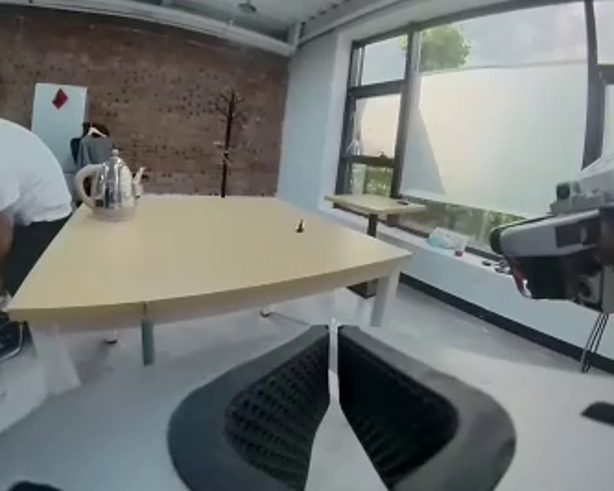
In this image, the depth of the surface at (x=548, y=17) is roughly 1.17 m.
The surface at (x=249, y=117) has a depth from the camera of 3.33 m.
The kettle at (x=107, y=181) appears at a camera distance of 0.76 m.
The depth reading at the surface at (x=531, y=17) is 1.27 m.
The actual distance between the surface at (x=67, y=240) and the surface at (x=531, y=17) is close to 2.90 m.
